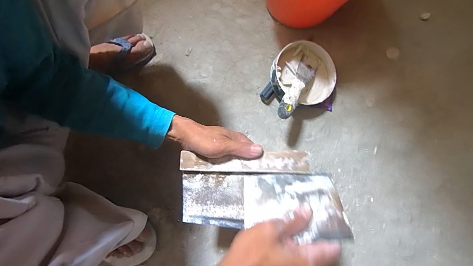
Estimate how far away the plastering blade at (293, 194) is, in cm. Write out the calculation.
Edge pixels: (243, 219), (348, 219)
Actual size ≈ 13.0 cm
Size in the image = 348 - 243 = 105 px
Focal length ≈ 220 px
Distance from the camera = focal length × actual size / size in the image = 220 × 13.0 / 105 = 27.2 cm
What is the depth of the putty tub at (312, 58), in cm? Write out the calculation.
Edge pixels: (270, 72), (336, 72)
Actual size ≈ 15.3 cm
Size in the image = 336 - 270 = 66 px
Distance from the camera = focal length × actual size / size in the image = 220 × 15.3 / 66 = 51.0 cm
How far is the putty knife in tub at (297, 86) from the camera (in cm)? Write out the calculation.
Edge pixels: (300, 62), (290, 115)
Actual size ≈ 12.0 cm
Size in the image = √((300 - 290)² + (115 - 62)²) = 54 px
Distance from the camera = focal length × actual size / size in the image = 220 × 12.0 / 54 = 48.9 cm
